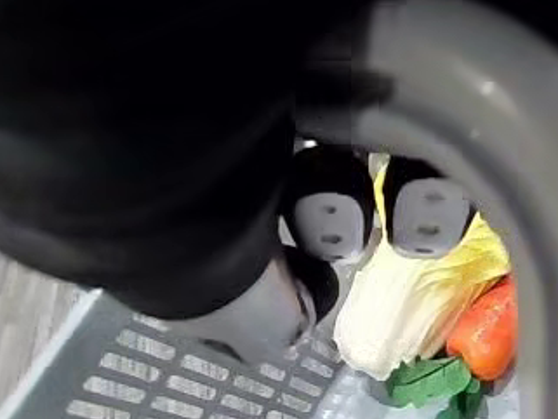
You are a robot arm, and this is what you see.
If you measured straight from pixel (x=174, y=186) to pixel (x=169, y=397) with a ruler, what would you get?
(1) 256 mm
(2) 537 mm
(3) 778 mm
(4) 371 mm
(1)

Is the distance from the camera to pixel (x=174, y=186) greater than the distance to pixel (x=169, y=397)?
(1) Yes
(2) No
(2)

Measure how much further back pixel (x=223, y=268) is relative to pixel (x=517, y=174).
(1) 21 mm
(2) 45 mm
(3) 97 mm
(1)

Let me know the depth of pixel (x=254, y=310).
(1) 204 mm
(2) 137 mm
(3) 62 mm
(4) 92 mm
(4)

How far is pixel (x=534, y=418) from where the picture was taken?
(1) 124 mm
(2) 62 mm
(2)

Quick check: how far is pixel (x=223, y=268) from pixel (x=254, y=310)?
19 mm

